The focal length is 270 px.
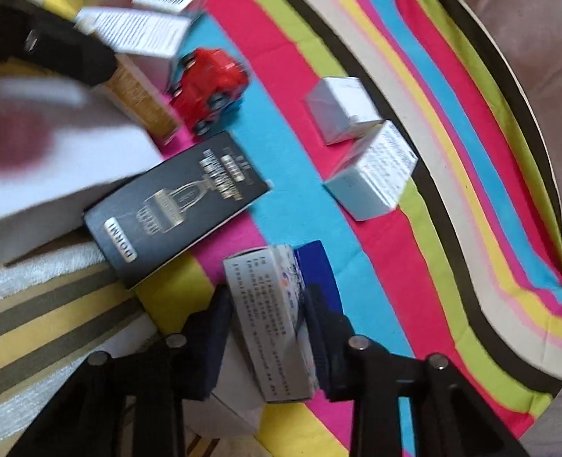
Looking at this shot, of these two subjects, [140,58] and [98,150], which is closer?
[98,150]

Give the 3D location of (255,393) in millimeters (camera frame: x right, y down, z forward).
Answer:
(-10, 72, 101)

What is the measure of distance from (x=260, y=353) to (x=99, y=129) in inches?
4.64

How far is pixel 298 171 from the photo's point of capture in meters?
0.188

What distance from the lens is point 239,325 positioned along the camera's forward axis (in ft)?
0.368

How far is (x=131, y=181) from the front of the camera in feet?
0.329

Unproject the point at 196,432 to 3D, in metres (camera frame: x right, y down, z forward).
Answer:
(-0.038, 0.097, 0.096)

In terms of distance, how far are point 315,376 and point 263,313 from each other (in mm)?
40

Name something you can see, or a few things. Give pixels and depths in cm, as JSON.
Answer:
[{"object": "blue box", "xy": [318, 268], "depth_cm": 14.4}, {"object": "white medicine box", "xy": [270, 320], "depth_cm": 10.5}, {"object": "small white box", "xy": [221, 404], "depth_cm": 8.6}, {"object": "black trimmer box", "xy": [177, 206], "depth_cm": 10.8}]

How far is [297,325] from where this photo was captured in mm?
109

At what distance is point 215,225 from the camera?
4.53 inches

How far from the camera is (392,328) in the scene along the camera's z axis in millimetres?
204

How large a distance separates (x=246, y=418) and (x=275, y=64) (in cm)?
24.4

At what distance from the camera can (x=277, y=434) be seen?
144 mm

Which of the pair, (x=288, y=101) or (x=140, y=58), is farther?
(x=288, y=101)

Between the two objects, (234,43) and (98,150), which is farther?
(234,43)

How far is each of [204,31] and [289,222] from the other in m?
0.175

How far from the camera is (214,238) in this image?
0.500ft
